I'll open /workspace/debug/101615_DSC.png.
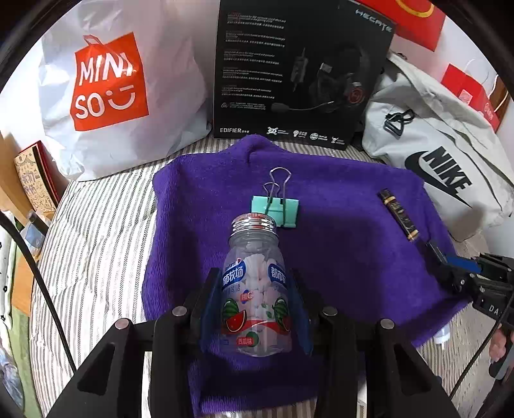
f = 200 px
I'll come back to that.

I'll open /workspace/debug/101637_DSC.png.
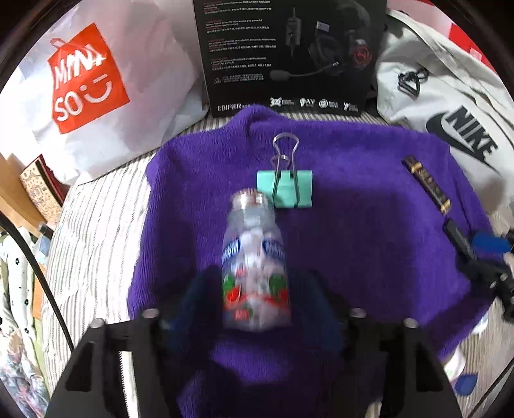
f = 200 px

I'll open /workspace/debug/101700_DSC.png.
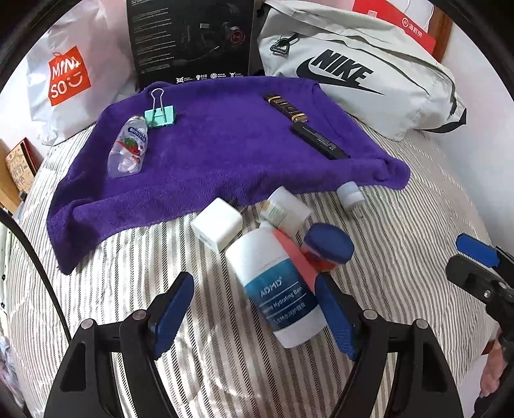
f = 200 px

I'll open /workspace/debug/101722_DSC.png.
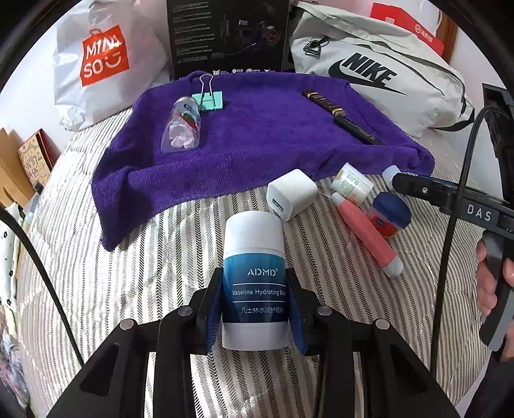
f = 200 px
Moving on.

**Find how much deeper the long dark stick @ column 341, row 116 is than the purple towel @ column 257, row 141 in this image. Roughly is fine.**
roughly 1 inch

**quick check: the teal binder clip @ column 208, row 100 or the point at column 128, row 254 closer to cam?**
the point at column 128, row 254

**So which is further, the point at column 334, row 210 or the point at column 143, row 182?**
the point at column 334, row 210

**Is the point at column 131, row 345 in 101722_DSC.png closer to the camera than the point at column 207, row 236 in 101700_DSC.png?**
yes

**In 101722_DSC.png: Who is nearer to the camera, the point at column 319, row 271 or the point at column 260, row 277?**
the point at column 260, row 277

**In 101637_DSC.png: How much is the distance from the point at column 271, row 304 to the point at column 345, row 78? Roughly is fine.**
roughly 10 inches

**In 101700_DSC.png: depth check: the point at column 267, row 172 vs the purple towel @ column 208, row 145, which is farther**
the purple towel @ column 208, row 145

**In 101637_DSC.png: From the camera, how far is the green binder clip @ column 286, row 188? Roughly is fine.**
roughly 6 inches

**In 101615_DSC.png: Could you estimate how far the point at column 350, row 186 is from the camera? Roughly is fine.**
roughly 9 inches

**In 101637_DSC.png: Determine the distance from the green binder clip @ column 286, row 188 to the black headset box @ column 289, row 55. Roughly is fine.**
roughly 6 inches

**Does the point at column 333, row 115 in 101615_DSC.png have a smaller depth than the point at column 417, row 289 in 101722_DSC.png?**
no

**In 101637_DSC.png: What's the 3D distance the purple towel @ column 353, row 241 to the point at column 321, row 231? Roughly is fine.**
roughly 1 inch

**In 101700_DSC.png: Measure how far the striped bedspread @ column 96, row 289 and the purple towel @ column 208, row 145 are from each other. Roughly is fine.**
roughly 7 inches

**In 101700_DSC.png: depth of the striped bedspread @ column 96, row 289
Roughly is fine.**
roughly 5 inches

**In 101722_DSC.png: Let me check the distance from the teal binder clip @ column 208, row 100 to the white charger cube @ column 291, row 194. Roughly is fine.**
roughly 7 inches

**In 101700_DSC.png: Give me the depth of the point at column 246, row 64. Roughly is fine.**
roughly 11 inches

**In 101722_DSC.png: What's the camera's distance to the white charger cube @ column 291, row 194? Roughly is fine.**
roughly 5 inches

